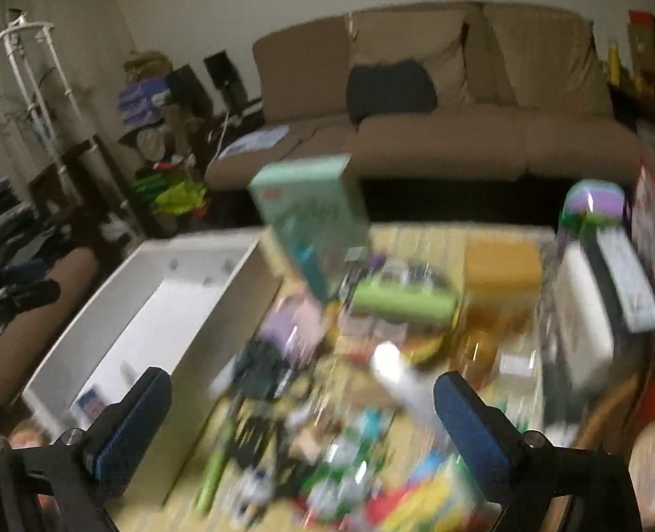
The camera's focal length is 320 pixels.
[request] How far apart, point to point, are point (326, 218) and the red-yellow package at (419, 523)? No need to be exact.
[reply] About 36 centimetres
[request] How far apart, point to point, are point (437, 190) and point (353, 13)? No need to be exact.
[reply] About 92 centimetres
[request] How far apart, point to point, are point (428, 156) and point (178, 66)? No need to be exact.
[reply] About 172 centimetres
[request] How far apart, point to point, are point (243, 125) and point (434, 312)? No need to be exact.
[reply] About 151 centimetres
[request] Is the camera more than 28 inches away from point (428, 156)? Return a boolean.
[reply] True
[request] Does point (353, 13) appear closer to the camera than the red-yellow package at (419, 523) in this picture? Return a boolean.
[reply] False
